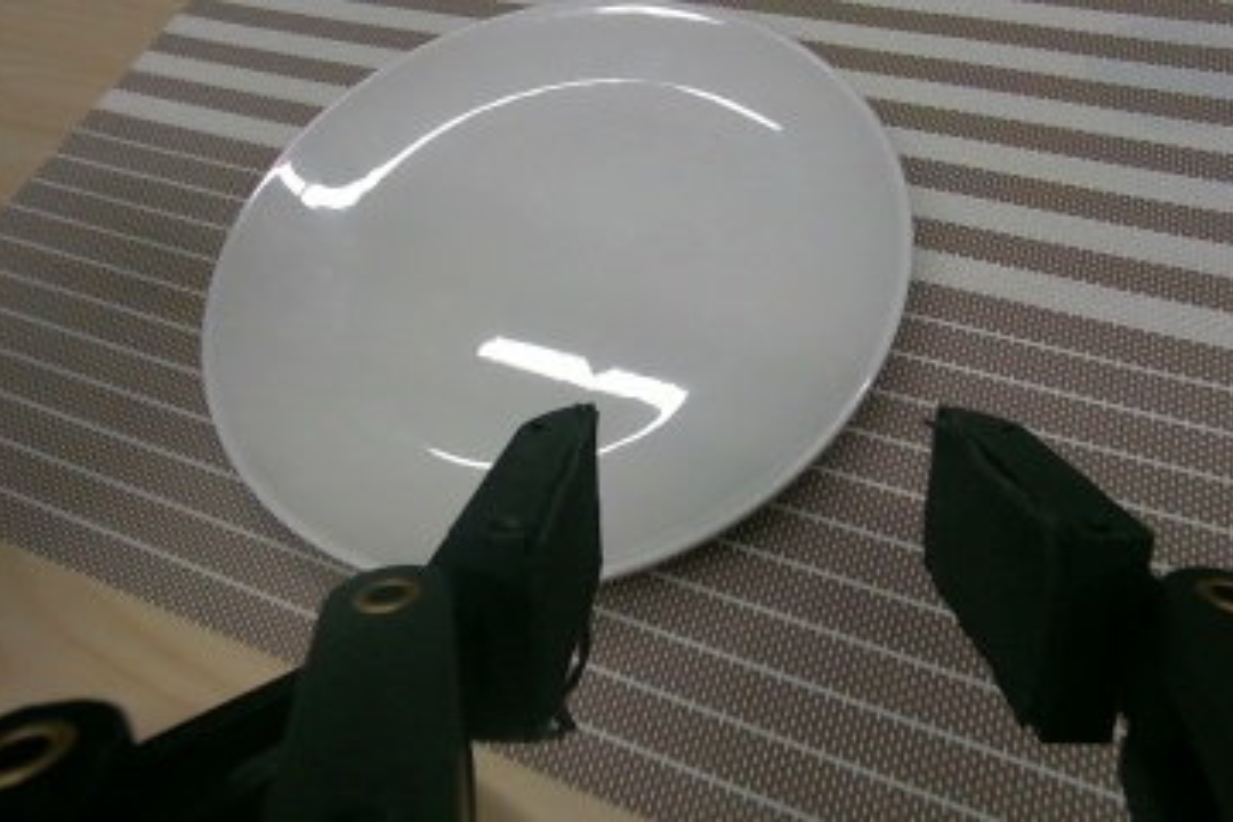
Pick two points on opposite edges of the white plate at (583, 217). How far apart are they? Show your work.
True size ≈ 19.7 cm
Edges: (216, 272), (900, 300)
Size in the image = √((900 - 216)² + (300 - 272)²) = 685 px
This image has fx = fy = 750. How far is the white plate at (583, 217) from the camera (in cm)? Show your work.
Depth = focal length · true size / size in the image = 750 · 19.7 / 685 = 21.6 cm
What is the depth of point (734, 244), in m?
0.217
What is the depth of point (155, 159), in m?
0.273
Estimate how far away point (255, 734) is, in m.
0.060
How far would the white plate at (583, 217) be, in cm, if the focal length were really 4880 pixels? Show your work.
Depth = focal length · true size / size in the image = 4880 · 19.7 / 685 = 140.3 cm
